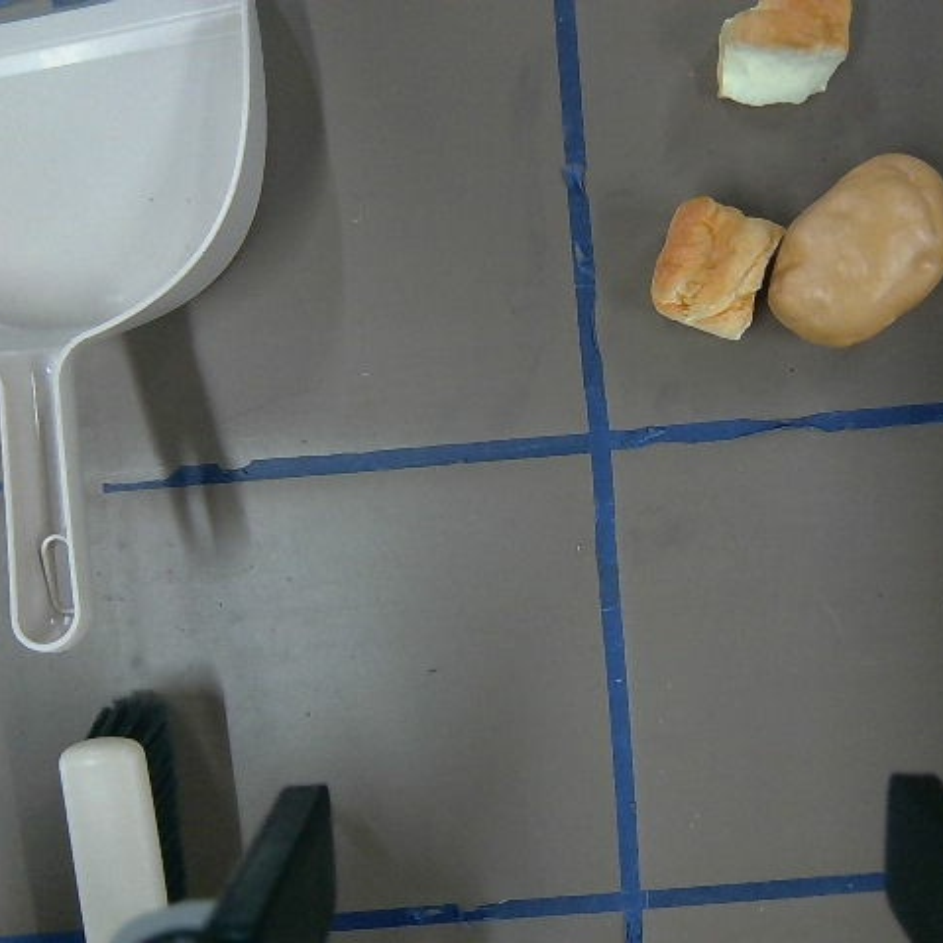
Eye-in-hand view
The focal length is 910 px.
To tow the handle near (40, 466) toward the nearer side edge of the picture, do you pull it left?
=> yes
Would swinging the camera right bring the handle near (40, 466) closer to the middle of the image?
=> no
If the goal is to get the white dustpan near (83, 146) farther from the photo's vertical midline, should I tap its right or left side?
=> right
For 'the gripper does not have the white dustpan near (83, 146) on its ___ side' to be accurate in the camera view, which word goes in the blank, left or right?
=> right
